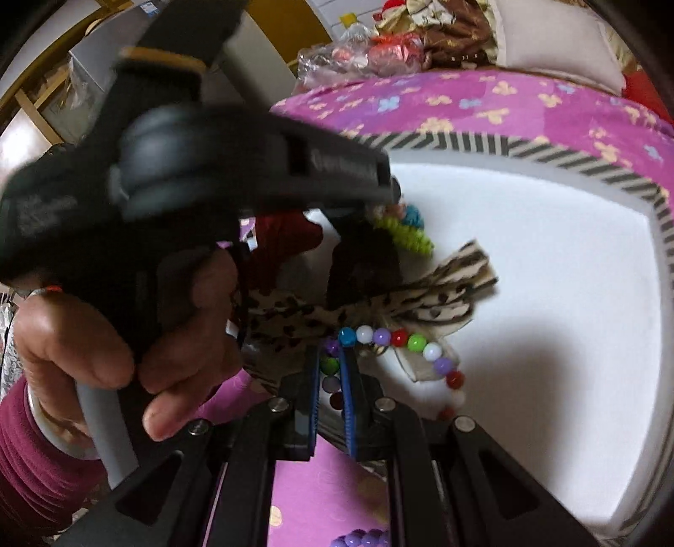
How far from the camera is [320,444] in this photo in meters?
0.130

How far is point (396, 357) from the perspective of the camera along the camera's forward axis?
136mm

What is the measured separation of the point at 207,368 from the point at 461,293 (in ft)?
0.397

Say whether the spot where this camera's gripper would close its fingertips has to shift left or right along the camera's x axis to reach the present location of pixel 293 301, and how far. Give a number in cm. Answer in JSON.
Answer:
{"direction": "left", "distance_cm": 1.9}

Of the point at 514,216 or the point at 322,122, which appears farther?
the point at 322,122

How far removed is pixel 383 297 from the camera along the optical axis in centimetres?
13.6

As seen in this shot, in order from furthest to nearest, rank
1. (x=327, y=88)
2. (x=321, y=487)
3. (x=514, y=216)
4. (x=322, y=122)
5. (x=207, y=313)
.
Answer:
(x=327, y=88) > (x=322, y=122) > (x=514, y=216) > (x=321, y=487) > (x=207, y=313)

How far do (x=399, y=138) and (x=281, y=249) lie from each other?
15.2cm

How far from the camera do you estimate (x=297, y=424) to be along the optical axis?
0.236 feet

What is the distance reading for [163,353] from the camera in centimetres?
7.1

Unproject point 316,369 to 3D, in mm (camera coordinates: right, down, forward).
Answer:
(-4, 33, 102)

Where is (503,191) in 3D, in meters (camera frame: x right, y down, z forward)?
(0.137, -0.074, 0.153)

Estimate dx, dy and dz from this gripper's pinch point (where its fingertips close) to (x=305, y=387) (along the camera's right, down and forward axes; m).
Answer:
(-0.008, 0.000, -0.040)

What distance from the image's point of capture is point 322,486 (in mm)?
114

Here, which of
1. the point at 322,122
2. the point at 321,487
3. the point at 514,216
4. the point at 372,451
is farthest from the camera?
the point at 322,122

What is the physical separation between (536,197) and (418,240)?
0.109 metres

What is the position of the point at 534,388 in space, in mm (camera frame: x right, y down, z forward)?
(104, 50, 89)

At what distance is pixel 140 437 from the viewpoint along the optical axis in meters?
0.068

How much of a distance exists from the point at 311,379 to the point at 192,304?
52mm

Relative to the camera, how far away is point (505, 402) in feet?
0.310

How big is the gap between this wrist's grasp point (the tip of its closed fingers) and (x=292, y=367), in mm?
31

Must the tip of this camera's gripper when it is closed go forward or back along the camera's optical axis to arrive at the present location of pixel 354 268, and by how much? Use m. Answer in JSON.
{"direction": "forward", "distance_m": 0.032}

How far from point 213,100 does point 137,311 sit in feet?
4.541

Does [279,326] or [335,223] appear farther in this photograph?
[335,223]

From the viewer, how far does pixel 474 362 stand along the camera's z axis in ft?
0.374

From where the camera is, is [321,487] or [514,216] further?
[514,216]

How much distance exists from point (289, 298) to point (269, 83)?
1.662m
